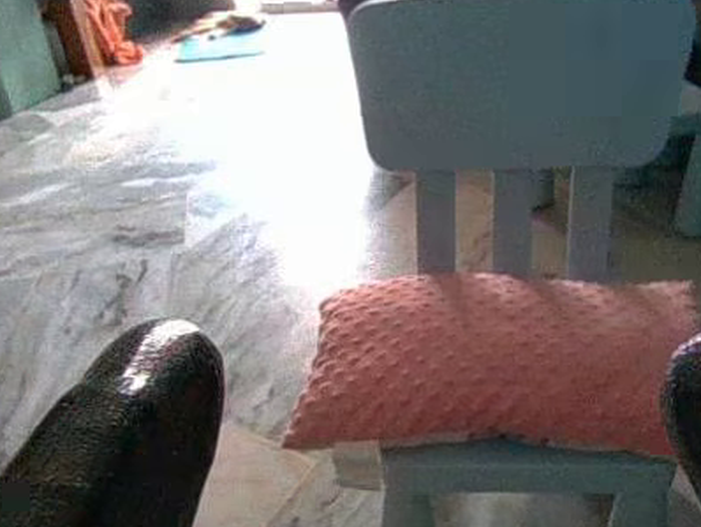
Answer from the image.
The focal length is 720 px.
real distance the spot at pixel 434,251 to the spot at pixel 184,295 (cm)	78.9
the spot at pixel 434,251 z distance from camera (cm)	87.4
distance between the spot at pixel 127,344 and the spot at pixel 418,14 (cm)	73.7
depth at the spot at pixel 434,161 (cm)	82.7
the spot at pixel 400,508 depth estimate (cm)	75.5
the spot at pixel 434,161 distance from the spot at pixel 522,353 (cm)	26.3
the spot at pixel 418,14 depth value (cm)	77.1
farther target (the spot at pixel 522,353, the spot at pixel 184,295)	spot at pixel 184,295
